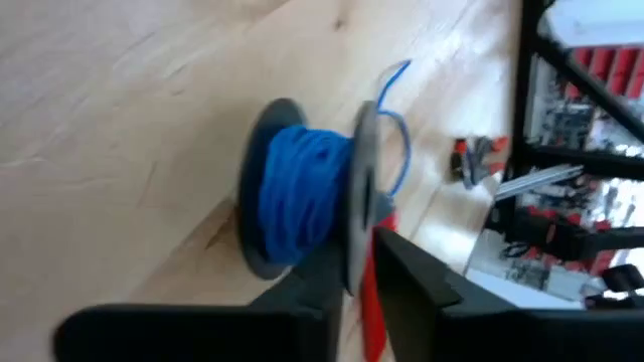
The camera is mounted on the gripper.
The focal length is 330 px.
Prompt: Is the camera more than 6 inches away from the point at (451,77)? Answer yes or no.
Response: yes

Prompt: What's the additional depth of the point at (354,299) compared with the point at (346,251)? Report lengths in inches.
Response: 5.2

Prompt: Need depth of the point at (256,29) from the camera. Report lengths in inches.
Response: 4.7

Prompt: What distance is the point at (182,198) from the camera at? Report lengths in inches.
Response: 4.3

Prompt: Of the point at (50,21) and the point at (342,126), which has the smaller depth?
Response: point at (50,21)

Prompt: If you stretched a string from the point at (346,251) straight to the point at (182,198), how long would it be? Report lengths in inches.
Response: 2.3

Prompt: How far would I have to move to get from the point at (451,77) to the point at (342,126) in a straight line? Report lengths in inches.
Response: 6.6

